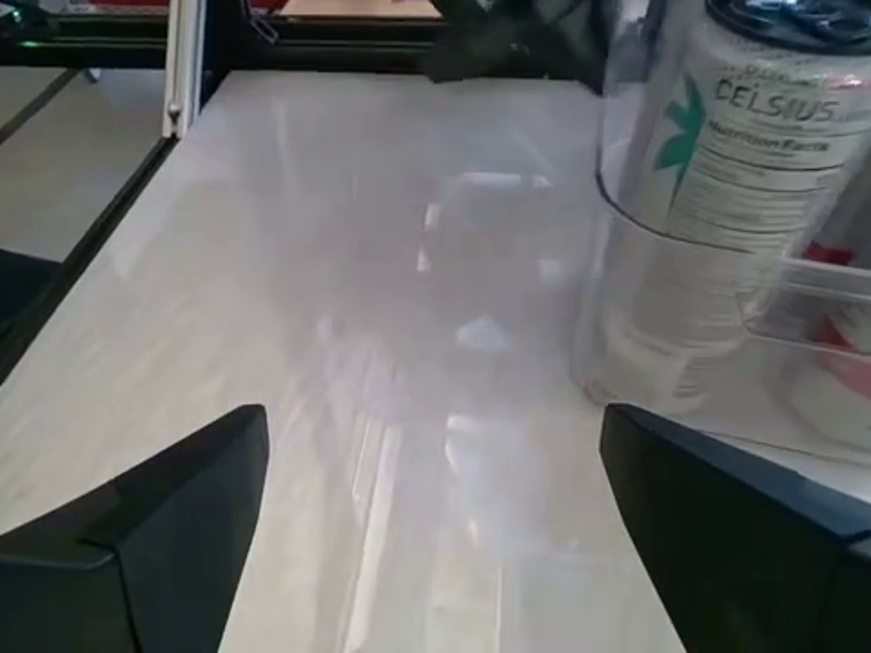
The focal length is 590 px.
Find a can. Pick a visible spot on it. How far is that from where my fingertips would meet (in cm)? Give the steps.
Where the fingertips would meet: at (443, 430), depth ≈ 10.9 cm
Can: at (793, 71), depth ≈ 15.0 cm
Forward = object depth - fingertip depth = 15.0 - 10.9 = 4.1 cm
Right of the fingertips ≈ 9.4 cm
Down from the fingertips ≈ -8.5 cm
Straight-line distance = √(forward² + right² + down²) = √(4.1² + 9.4² + (-8.5)²) = 13.3 cm
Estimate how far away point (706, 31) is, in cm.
15.8
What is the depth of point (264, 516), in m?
0.24
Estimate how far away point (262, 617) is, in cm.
21.4
